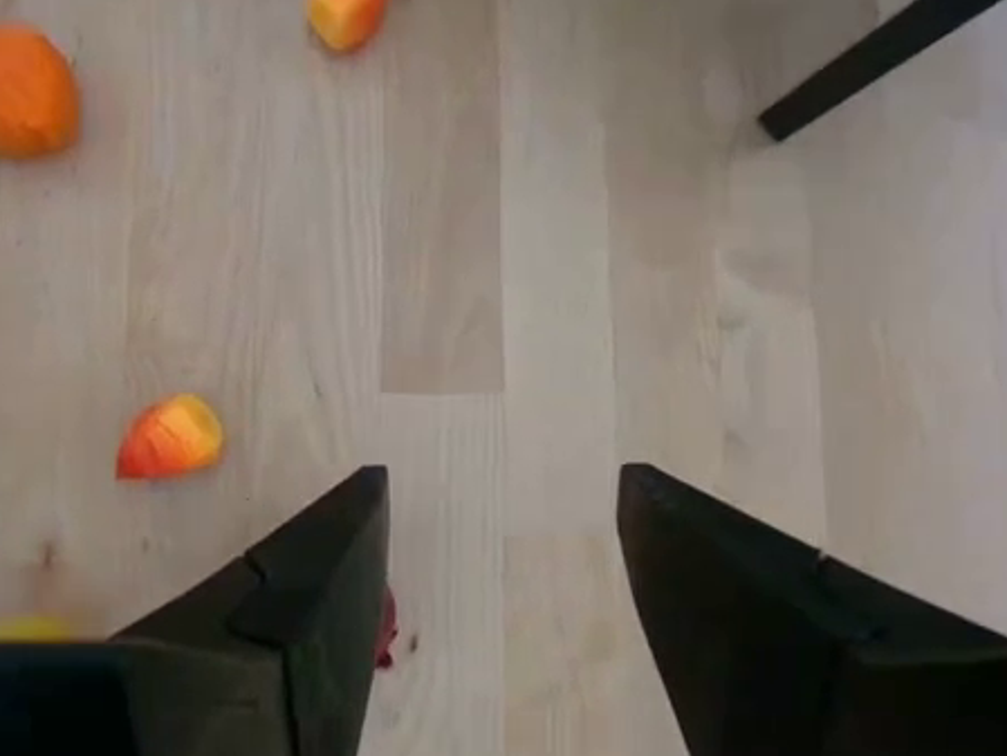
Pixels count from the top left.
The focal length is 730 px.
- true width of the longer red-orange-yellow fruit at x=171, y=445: 0.033 m
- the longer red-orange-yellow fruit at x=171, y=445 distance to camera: 0.240 m
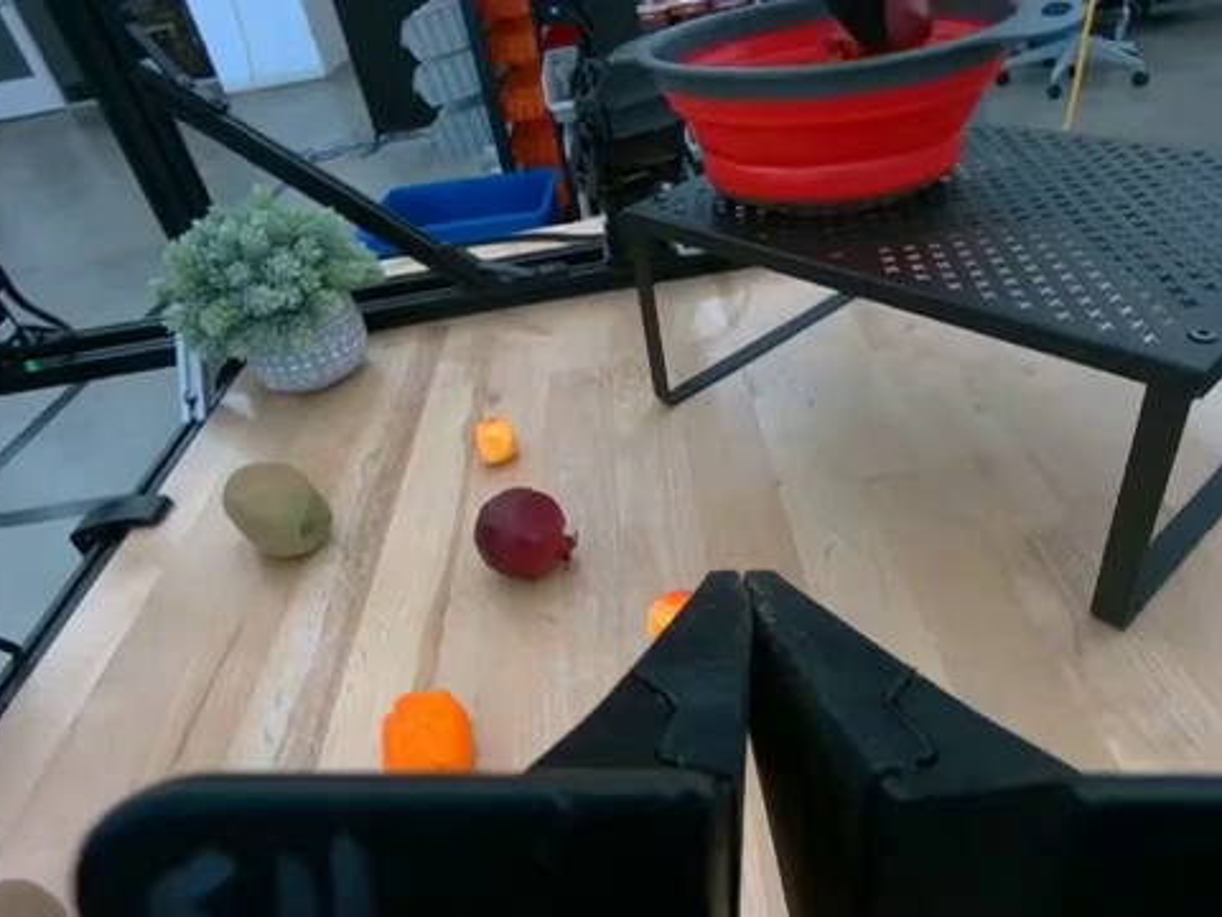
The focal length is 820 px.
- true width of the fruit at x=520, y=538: 0.046 m
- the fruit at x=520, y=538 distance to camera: 0.424 m
